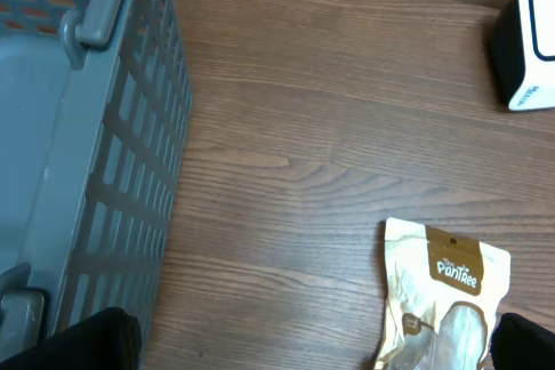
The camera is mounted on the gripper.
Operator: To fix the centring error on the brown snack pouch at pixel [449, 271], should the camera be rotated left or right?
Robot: Right
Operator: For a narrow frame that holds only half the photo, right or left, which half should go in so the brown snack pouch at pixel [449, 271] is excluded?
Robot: Left
